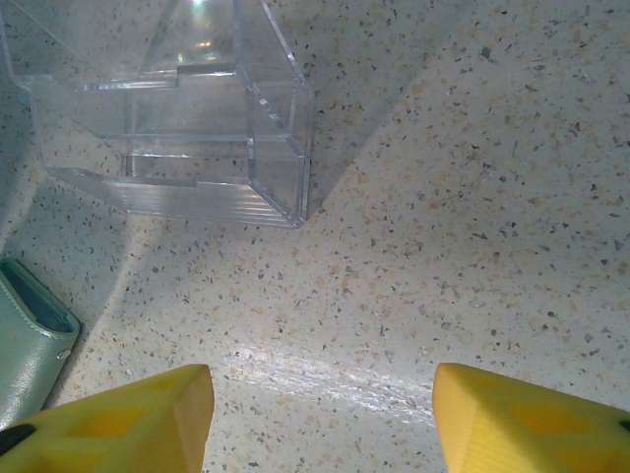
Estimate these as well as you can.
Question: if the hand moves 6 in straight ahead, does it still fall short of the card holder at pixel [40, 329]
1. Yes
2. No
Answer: 2

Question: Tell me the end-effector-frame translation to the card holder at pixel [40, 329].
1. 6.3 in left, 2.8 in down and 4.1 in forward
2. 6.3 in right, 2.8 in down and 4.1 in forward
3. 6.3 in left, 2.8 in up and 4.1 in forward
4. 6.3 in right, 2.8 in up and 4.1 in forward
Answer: 1

